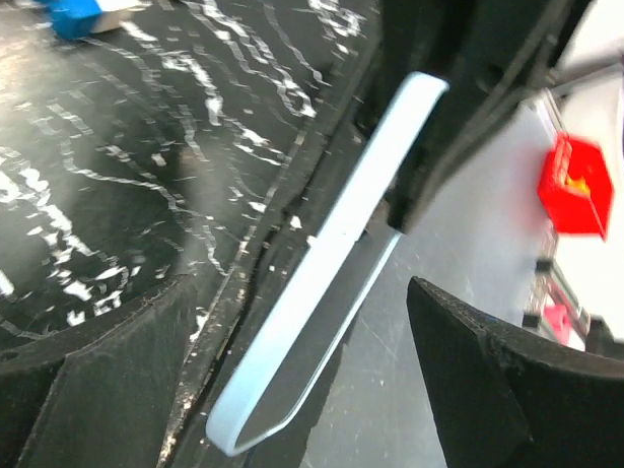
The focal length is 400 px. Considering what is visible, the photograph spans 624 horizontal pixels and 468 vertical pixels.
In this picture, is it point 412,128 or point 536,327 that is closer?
point 412,128

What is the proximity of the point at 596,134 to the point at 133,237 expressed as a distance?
1.018 m

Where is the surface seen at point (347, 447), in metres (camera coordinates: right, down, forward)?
(0.035, 0.212, 0.391)

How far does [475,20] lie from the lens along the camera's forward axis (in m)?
0.124

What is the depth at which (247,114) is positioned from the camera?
0.320 metres

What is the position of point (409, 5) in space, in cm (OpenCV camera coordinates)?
(3.3, -7.7, 13.4)

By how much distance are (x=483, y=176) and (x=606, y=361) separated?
1.834 feet

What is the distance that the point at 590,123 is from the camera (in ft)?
3.047

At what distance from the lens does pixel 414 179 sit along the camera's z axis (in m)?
0.170

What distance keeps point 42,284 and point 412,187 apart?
0.214m

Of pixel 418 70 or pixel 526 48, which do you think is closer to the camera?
pixel 526 48

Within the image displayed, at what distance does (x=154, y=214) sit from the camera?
0.887 feet

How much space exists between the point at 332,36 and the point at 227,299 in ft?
0.878

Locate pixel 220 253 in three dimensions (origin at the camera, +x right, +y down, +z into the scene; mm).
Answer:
(-70, 15, 303)

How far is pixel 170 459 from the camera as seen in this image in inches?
11.09

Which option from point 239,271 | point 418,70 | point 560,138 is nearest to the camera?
point 418,70

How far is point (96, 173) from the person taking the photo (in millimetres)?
247

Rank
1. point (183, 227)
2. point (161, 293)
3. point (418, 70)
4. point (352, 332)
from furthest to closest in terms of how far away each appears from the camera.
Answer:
point (352, 332)
point (183, 227)
point (418, 70)
point (161, 293)

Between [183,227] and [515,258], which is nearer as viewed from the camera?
[183,227]

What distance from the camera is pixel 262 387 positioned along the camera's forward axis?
11.8cm

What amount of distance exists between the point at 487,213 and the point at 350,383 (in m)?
0.346

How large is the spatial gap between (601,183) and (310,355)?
2.662 ft

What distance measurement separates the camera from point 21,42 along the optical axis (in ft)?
0.728
